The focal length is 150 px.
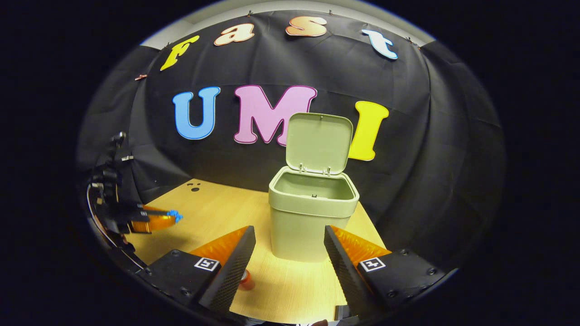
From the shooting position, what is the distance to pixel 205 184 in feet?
2.728

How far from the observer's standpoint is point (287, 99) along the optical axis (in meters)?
0.533

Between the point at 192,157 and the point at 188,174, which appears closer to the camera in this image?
the point at 192,157

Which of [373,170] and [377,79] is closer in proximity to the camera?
[377,79]

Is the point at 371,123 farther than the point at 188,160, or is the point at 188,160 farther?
the point at 188,160

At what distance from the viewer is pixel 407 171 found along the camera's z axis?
23.11 inches

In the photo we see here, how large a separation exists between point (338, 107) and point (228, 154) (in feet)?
1.906

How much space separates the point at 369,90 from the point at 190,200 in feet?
3.457

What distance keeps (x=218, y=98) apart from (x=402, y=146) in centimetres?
91.0

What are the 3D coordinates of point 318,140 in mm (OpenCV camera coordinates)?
(81, -92, 420)

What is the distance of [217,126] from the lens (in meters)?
0.613

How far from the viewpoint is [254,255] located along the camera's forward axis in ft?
1.259

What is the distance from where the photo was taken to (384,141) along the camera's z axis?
55.2 centimetres

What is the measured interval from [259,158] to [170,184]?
0.735 meters

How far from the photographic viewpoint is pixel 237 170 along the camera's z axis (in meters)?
0.749

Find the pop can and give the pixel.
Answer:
[246, 280]

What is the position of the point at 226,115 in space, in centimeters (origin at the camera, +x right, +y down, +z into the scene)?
(-30.1, -27.3, 58.6)

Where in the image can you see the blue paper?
(176, 214)

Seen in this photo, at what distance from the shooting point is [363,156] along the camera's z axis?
604mm

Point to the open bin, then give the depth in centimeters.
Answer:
(313,213), 28.2 centimeters
